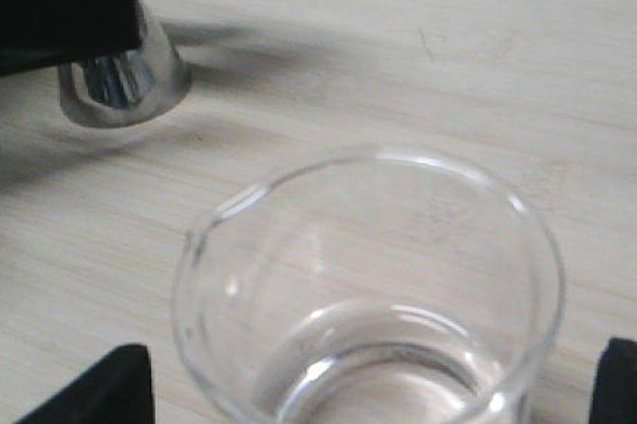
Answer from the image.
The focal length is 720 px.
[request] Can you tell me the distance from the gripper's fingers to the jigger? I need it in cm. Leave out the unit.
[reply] 14
